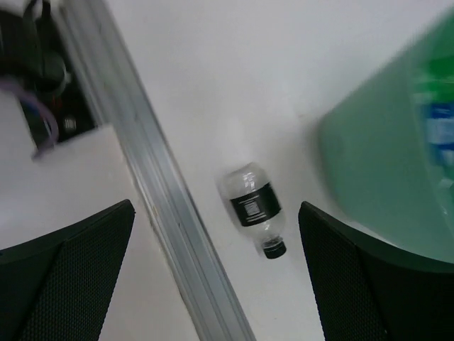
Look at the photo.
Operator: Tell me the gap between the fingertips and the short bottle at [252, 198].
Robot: 219 mm.
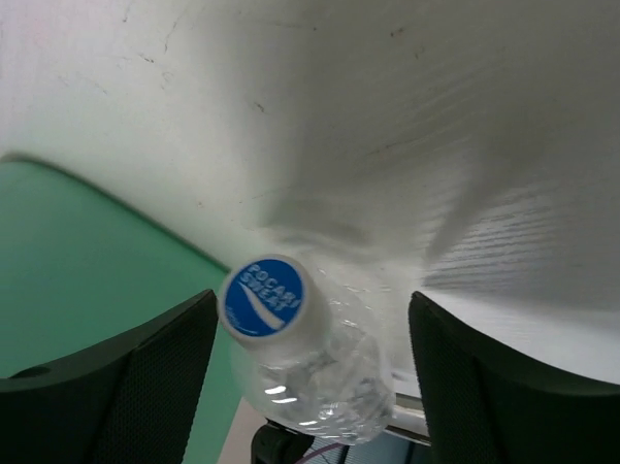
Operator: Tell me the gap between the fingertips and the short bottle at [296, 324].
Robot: 40 mm.
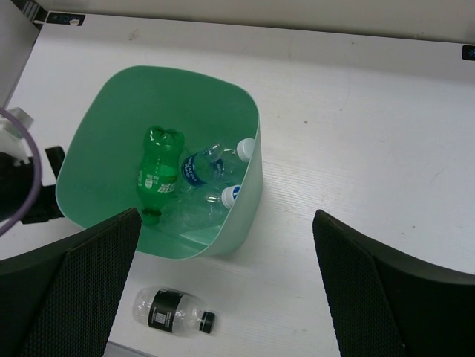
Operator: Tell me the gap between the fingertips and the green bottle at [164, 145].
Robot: 316 mm.
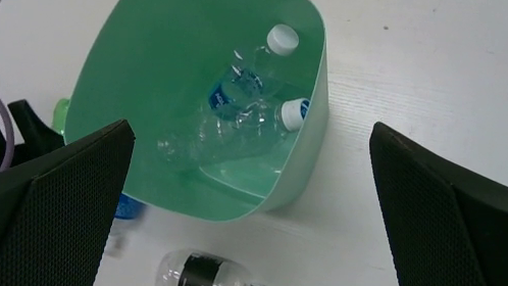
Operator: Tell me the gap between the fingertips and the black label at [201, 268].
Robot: 406 mm.
